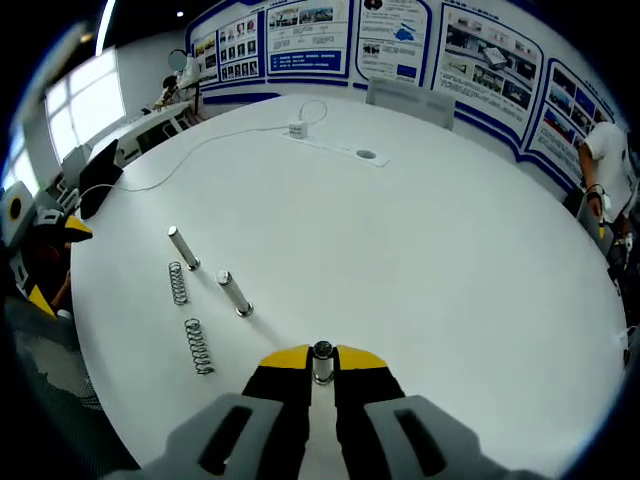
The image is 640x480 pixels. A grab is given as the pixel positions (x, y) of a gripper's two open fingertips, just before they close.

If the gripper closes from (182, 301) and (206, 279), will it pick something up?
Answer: No

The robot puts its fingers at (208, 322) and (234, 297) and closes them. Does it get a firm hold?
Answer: No

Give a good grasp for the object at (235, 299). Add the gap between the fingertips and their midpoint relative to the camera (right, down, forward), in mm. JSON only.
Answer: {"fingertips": [[216, 283], [259, 308]], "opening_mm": 48, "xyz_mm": [-72, 40, 160]}

